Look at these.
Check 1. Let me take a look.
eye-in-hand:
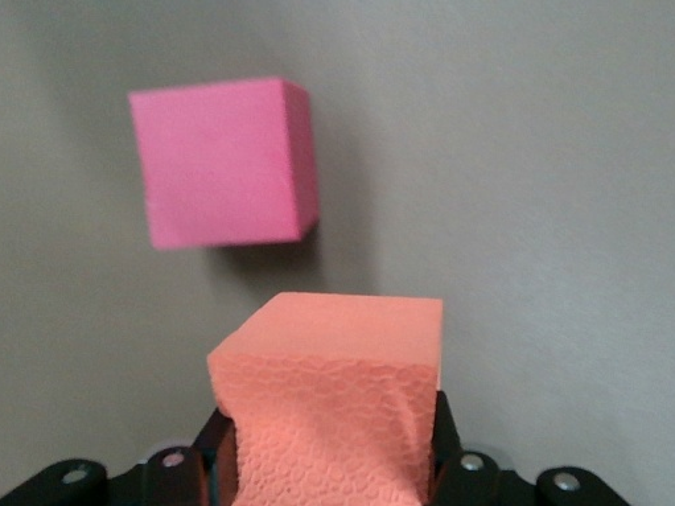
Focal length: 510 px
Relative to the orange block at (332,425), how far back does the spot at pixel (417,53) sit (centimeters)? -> Roughly 10.0cm.
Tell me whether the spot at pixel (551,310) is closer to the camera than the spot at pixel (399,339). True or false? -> False.
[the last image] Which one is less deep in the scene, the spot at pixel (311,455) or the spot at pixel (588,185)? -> The spot at pixel (311,455).
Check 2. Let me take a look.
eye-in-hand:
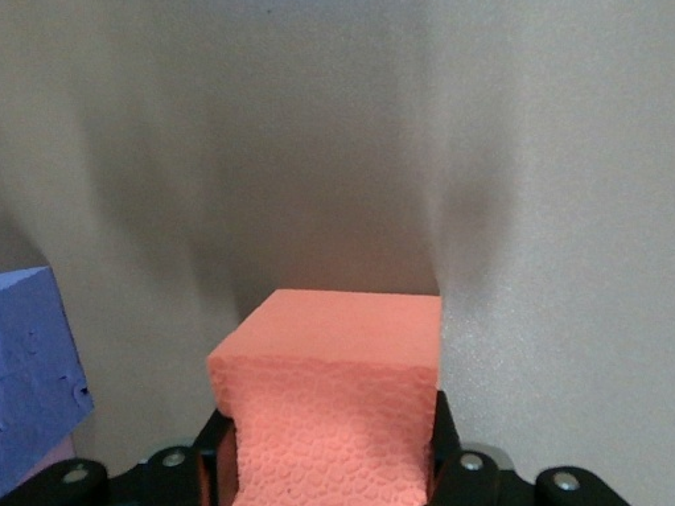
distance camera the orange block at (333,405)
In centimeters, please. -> Roughly 13.2cm.
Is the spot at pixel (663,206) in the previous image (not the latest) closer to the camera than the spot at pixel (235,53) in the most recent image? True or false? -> False.
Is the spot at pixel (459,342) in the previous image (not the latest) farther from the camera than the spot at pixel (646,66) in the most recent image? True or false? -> True.
